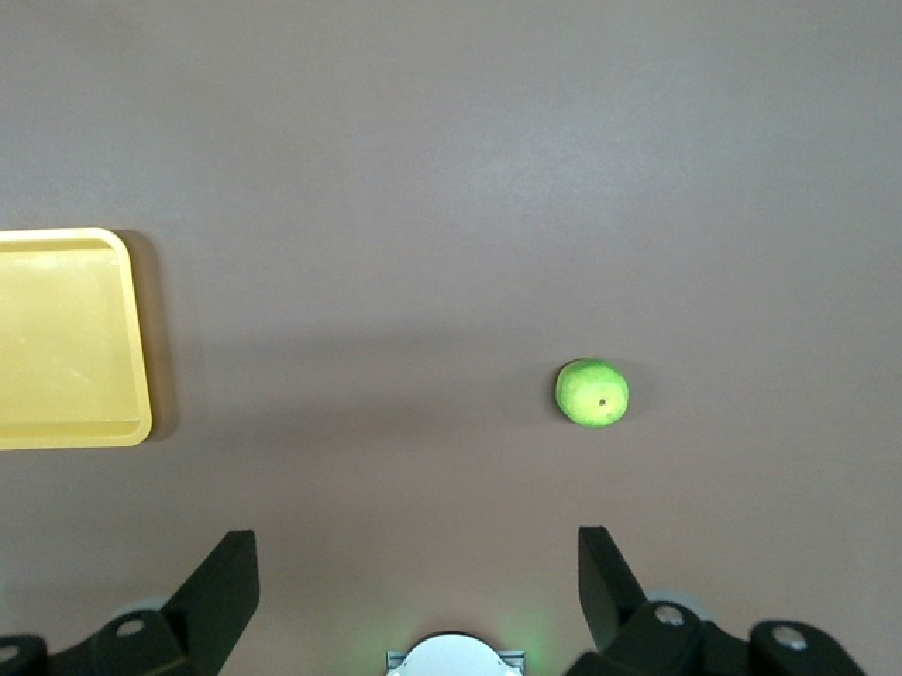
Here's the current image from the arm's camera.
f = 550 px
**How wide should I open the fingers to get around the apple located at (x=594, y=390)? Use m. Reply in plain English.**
The estimated width of the apple located at (x=594, y=390) is 0.078 meters.

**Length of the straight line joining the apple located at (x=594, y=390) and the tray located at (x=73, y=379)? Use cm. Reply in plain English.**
The distance of the apple located at (x=594, y=390) from the tray located at (x=73, y=379) is about 63.3 centimeters.

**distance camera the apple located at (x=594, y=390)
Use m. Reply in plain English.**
The camera sees the apple located at (x=594, y=390) at a depth of 0.594 meters.

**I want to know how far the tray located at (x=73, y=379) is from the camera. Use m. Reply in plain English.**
The tray located at (x=73, y=379) lies at roughly 0.676 meters from the camera.

